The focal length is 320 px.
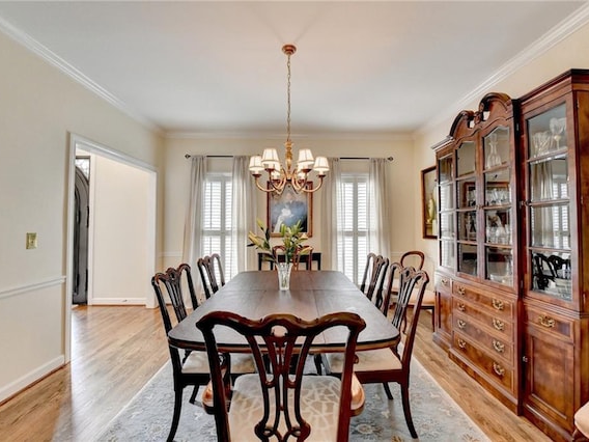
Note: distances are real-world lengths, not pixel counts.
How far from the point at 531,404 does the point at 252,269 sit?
3753mm

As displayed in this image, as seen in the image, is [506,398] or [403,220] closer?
[506,398]

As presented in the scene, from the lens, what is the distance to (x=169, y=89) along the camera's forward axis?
3.57 metres

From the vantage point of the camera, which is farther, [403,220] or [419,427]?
[403,220]

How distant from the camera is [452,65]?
291 centimetres

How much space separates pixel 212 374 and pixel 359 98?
3.36 m

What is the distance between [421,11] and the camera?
7.05 ft

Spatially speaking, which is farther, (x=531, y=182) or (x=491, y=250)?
(x=491, y=250)

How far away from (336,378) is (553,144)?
1.94 meters

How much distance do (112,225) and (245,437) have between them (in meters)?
4.95

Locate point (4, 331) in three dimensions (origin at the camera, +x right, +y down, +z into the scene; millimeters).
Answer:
(-2117, 809, 2457)

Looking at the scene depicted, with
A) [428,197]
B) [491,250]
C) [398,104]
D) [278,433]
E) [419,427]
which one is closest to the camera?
[278,433]

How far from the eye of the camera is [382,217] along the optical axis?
503 cm

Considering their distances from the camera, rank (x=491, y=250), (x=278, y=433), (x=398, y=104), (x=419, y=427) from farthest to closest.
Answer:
1. (x=398, y=104)
2. (x=491, y=250)
3. (x=419, y=427)
4. (x=278, y=433)

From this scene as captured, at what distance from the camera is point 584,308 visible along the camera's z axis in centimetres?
172

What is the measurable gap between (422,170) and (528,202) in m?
2.88

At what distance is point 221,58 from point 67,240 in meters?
2.18

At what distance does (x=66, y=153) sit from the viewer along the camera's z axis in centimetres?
310

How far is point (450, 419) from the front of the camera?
6.89 ft

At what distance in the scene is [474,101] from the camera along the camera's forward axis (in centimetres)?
353

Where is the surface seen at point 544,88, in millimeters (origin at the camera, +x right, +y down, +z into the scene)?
(1559, -822, 1942)

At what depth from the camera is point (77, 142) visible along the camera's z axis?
323 cm

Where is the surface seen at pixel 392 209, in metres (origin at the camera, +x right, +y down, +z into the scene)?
(1.61, -0.20, 5.21)
